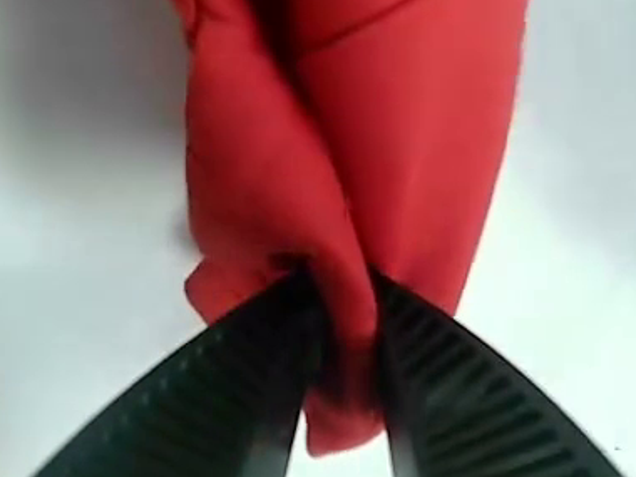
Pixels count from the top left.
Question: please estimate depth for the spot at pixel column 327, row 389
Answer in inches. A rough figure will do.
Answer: 5 in

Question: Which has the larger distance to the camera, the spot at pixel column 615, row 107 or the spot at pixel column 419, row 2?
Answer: the spot at pixel column 615, row 107

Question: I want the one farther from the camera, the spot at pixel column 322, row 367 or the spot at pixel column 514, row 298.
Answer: the spot at pixel column 514, row 298

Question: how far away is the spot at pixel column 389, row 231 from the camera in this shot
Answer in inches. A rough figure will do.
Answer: 5 in

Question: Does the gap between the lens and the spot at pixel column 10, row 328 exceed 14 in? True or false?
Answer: false

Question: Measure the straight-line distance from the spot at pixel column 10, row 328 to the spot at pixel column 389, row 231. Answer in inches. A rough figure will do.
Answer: 3 in

